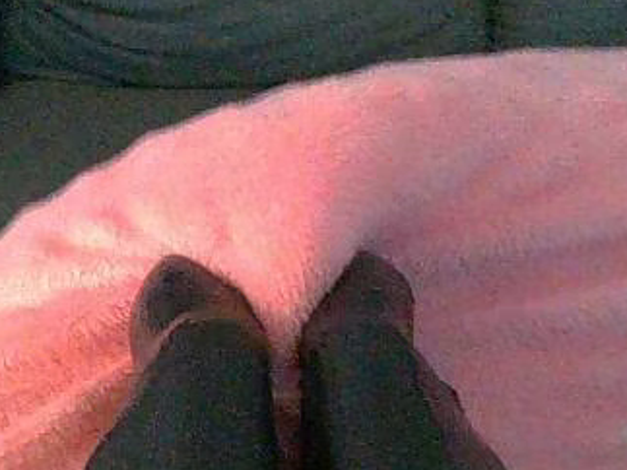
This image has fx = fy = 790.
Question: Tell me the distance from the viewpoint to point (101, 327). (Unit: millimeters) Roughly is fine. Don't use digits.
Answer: one hundred nine millimetres

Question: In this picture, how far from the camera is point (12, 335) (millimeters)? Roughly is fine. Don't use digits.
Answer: one hundred sixteen millimetres

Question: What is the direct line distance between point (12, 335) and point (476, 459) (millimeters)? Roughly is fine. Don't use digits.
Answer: seventy-seven millimetres

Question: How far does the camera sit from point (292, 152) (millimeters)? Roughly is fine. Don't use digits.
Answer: one hundred ten millimetres

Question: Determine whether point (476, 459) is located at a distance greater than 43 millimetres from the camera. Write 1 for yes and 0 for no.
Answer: 1

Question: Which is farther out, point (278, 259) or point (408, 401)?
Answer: point (278, 259)

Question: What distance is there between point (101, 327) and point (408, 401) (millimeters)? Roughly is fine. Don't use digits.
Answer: fifty-six millimetres

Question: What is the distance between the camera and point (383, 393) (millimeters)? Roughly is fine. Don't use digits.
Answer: sixty-nine millimetres

